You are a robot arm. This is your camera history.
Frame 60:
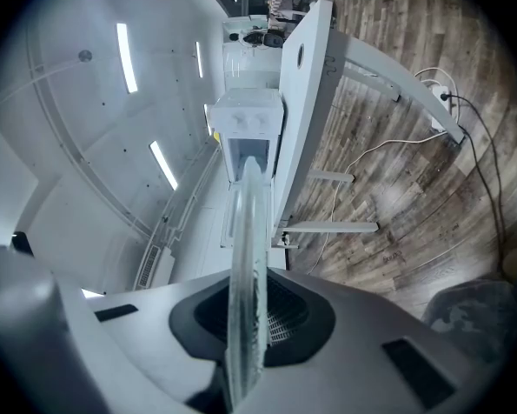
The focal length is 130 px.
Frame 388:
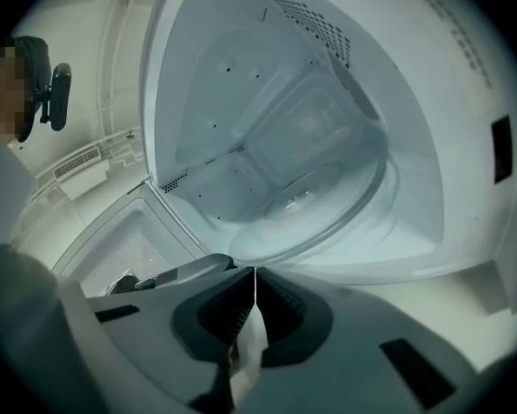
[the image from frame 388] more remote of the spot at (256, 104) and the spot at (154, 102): The spot at (256, 104).
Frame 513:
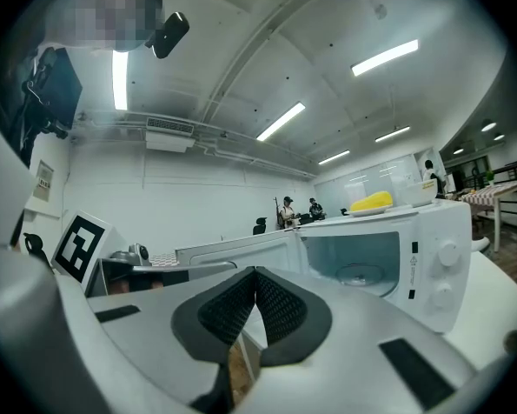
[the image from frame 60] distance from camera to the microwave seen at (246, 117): 38.4 centimetres.
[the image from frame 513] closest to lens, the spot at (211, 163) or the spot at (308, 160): The spot at (211, 163).
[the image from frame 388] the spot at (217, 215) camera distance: 28.6 centimetres.
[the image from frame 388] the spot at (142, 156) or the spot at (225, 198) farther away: The spot at (225, 198).
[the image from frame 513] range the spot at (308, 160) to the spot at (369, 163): 241.7 centimetres.
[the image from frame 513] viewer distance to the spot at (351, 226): 27.4 centimetres.
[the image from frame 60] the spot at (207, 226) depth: 369.0 centimetres.
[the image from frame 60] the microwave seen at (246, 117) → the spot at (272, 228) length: 50.7 centimetres.
